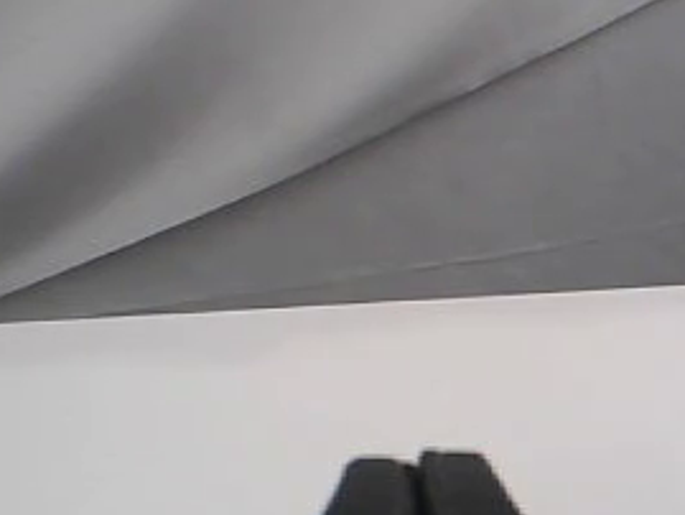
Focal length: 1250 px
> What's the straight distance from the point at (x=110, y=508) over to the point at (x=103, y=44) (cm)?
Best guess: 38.6 cm.
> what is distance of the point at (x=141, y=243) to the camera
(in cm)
Around 78.4 cm.
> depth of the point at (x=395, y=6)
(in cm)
About 69.5 cm.
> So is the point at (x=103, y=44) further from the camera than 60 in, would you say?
no
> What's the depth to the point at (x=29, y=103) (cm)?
It's about 74.4 cm away.
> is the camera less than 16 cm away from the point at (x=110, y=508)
no
